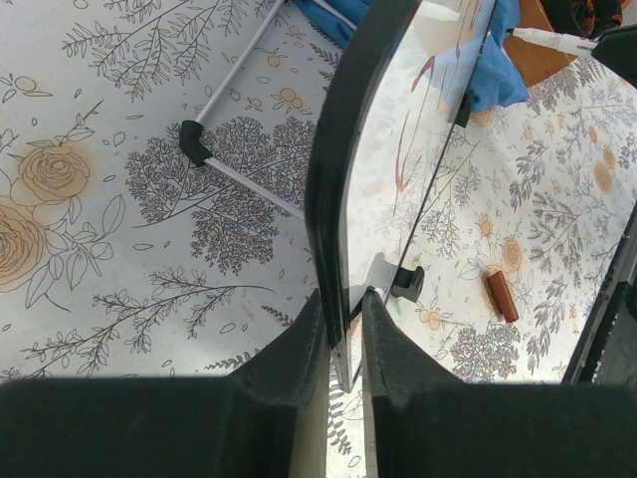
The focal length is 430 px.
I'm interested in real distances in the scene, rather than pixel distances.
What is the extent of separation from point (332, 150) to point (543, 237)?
385mm

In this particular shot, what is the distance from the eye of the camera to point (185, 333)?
21.9 cm

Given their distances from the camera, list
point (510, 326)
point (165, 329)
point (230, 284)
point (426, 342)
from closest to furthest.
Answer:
point (165, 329), point (230, 284), point (426, 342), point (510, 326)

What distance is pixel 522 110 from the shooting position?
1.378 ft

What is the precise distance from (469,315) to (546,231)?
146 mm

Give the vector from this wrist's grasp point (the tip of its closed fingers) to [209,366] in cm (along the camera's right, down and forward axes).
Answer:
(-6.5, 4.4, 7.2)

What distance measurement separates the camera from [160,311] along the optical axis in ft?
0.708

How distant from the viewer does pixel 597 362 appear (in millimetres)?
383

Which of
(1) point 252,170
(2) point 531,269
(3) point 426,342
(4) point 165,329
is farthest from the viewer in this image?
(2) point 531,269

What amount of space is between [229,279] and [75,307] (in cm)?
7.1

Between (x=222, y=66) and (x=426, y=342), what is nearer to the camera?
(x=222, y=66)

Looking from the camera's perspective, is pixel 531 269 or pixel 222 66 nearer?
pixel 222 66

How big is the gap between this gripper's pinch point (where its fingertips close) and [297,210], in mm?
125

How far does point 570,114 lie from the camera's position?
473mm

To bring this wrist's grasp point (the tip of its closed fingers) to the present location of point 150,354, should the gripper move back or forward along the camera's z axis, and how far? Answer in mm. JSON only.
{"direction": "forward", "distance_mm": 61}

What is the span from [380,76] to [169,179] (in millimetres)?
186

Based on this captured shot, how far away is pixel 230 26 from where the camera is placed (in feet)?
0.895

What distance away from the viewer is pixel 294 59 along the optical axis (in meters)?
0.292

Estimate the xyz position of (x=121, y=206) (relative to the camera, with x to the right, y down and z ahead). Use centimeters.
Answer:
(-9.6, -1.6, 21.9)

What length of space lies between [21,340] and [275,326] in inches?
4.50

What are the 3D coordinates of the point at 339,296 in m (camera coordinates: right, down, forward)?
(0.005, 0.012, 0.093)

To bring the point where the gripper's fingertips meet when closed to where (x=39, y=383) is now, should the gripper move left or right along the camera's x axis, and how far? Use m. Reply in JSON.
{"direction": "left", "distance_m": 0.033}

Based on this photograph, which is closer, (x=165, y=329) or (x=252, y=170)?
(x=165, y=329)

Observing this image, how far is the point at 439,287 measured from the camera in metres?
0.310

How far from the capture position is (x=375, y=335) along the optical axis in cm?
9.7

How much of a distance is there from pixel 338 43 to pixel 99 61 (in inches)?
6.27

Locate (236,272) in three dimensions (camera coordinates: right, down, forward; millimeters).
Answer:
(-44, 18, 239)
